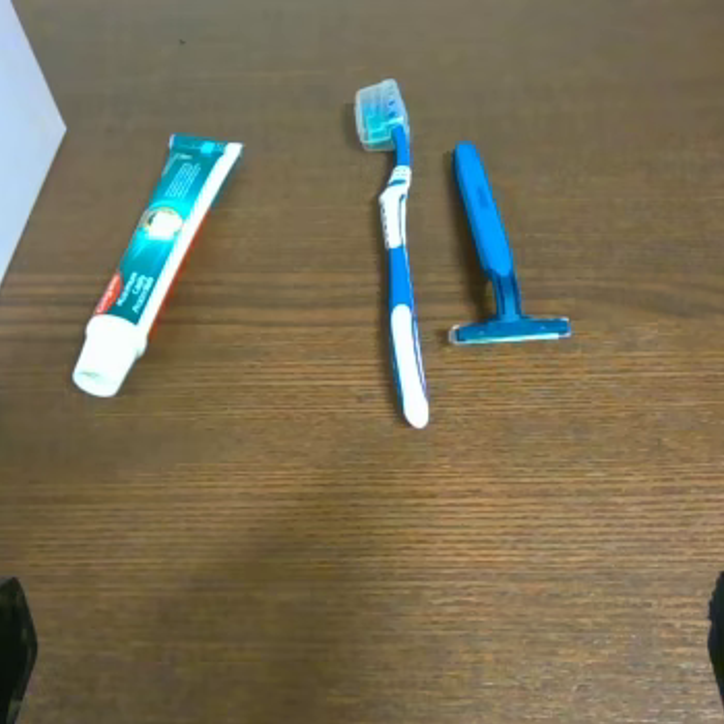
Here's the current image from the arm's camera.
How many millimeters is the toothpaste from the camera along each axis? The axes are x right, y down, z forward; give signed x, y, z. -70, -98, 310
